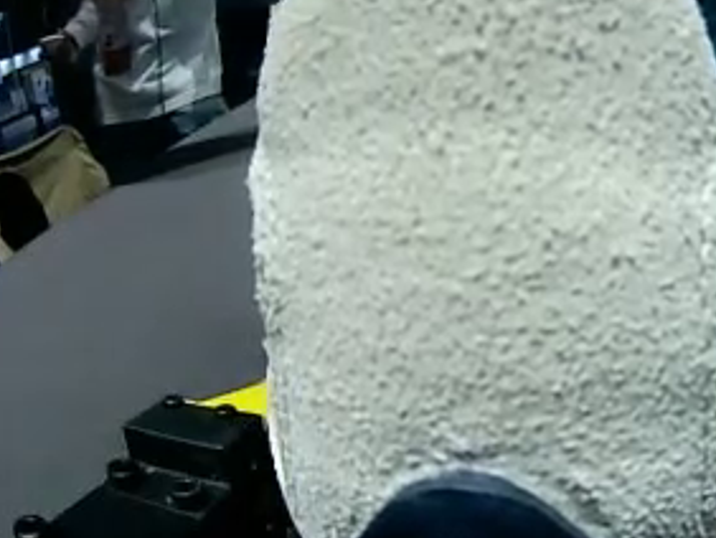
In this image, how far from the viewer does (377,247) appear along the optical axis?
0.207 ft

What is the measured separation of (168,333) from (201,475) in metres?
0.17

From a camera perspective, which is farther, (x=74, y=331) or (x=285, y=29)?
(x=74, y=331)

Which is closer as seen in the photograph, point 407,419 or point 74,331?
point 407,419

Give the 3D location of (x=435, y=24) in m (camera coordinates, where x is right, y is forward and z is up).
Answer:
(0.008, 0.058, 0.029)

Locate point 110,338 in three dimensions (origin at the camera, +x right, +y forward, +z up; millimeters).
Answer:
(-119, 236, -36)

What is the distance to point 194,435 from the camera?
0.266 feet

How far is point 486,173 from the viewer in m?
0.06

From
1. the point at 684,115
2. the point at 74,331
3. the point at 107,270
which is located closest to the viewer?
the point at 684,115

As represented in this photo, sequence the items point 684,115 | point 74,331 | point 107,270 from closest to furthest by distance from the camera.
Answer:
point 684,115, point 74,331, point 107,270

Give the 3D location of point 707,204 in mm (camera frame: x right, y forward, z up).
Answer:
(39, 52, 7)

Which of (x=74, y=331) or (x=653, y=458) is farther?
(x=74, y=331)

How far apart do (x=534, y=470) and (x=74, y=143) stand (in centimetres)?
213.8

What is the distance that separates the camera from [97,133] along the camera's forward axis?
1.27 meters

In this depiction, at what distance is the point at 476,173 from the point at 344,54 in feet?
0.07

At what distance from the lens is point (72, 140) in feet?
5.96

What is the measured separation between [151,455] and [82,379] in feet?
0.51

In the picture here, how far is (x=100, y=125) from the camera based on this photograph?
4.115 feet

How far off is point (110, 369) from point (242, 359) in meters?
0.06

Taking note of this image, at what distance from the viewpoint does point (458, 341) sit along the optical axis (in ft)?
0.19

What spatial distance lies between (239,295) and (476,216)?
8.07 inches

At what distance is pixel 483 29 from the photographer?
0.06 m

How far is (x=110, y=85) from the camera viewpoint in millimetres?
1185
